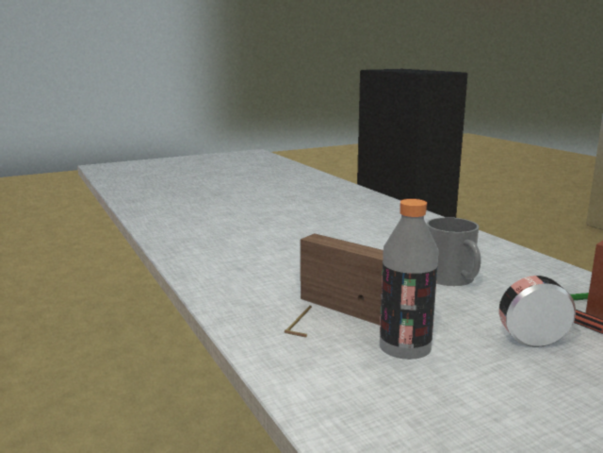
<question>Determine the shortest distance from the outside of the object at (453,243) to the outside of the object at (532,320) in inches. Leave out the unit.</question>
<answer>5.0</answer>
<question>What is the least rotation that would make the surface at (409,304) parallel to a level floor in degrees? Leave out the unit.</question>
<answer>90</answer>
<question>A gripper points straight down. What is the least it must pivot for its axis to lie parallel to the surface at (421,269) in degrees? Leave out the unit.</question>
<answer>0</answer>
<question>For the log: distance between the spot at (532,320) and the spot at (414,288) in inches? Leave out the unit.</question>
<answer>6.4</answer>
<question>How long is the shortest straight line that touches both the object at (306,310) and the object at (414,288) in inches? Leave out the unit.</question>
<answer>3.6</answer>
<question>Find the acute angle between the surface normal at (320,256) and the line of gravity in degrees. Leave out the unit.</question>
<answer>90</answer>
